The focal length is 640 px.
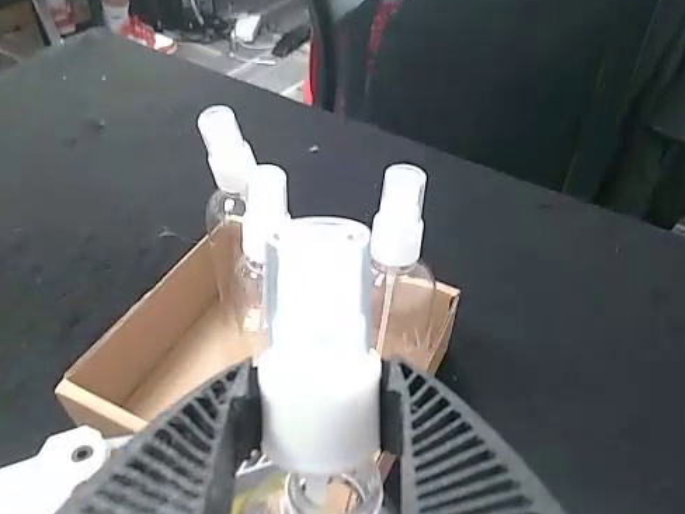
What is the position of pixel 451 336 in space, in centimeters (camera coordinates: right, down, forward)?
(6.5, 4.8, 38.3)

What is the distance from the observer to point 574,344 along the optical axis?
37.7 centimetres

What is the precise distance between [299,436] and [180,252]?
336 mm

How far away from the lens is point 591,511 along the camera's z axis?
1.012 ft

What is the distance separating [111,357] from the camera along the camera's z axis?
0.325 meters

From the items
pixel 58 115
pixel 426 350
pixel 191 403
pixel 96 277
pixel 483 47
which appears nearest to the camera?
pixel 191 403

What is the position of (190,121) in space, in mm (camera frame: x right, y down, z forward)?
(-131, -117, 548)

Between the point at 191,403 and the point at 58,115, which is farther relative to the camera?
the point at 58,115

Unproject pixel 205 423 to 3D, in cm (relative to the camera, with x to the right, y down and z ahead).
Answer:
(-2.3, 2.8, 10.7)

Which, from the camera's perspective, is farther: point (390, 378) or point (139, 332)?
point (139, 332)

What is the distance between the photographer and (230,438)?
109mm

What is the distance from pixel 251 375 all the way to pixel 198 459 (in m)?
0.028

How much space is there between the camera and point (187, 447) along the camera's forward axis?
10.0 cm

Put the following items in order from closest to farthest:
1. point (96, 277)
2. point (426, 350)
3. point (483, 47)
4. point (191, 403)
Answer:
point (191, 403) < point (426, 350) < point (96, 277) < point (483, 47)

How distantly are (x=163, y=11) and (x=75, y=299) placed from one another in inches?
87.17

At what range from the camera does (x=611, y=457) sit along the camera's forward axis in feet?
1.075

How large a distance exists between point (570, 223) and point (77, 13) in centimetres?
227.4

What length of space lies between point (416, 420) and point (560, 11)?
24.01 inches

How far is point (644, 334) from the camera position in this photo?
0.381 meters

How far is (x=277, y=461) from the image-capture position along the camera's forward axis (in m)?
0.125

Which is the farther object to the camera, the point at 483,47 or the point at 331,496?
the point at 483,47

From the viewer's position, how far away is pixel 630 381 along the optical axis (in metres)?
0.359

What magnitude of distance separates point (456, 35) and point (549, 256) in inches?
13.85
